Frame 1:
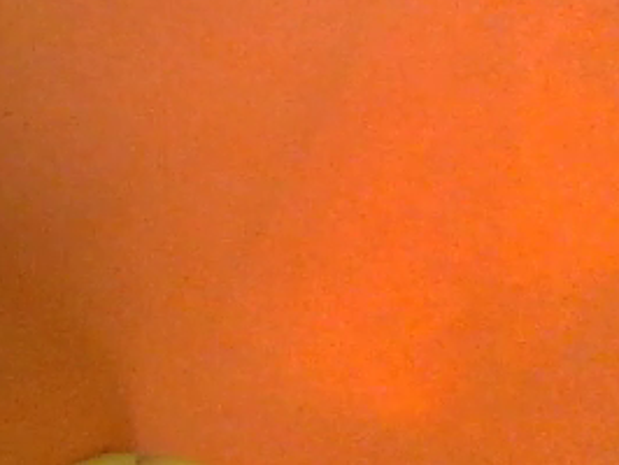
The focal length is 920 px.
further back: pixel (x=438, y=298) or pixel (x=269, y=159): Pixel (x=438, y=298)
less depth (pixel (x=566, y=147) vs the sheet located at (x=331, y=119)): The sheet located at (x=331, y=119)
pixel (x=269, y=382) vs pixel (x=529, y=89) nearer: Pixel (x=269, y=382)
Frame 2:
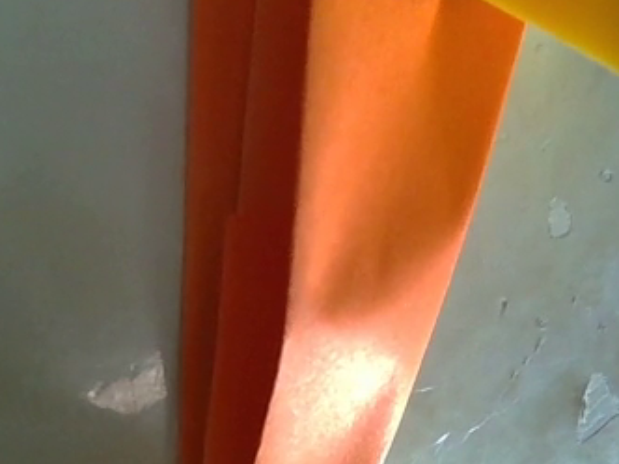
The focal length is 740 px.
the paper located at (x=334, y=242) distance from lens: 0.09 m
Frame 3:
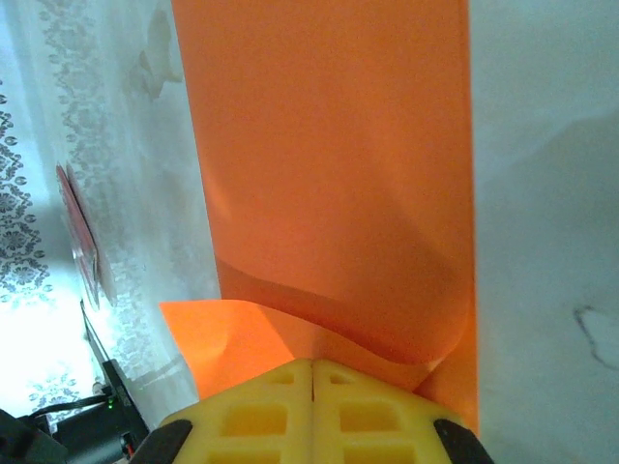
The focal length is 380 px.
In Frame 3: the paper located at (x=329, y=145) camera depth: 0.08 m
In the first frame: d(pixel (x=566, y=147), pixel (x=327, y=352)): 0.05 m
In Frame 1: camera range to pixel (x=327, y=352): 0.11 m
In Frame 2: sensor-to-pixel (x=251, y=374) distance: 0.08 m
